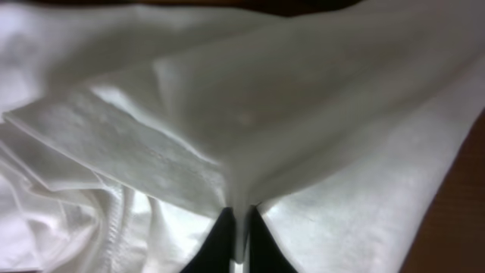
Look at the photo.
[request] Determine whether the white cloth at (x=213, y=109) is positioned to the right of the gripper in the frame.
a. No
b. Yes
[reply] a
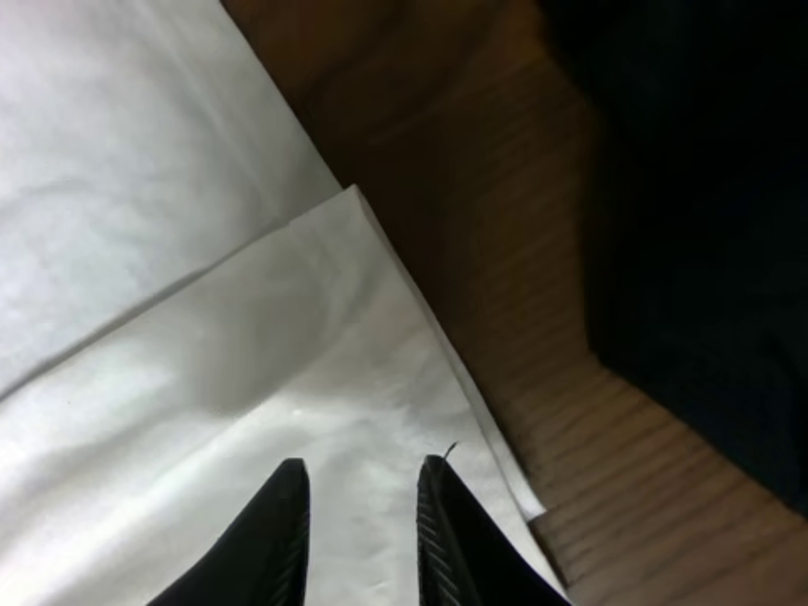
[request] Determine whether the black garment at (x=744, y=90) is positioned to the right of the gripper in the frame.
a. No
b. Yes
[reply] b
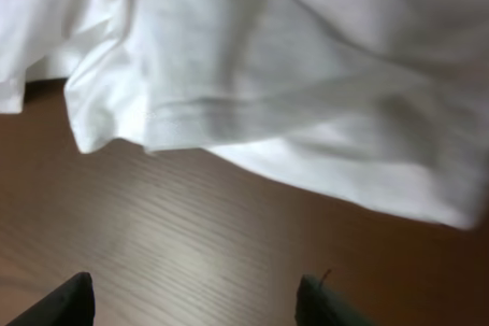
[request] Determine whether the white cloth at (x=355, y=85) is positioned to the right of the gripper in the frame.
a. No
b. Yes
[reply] b
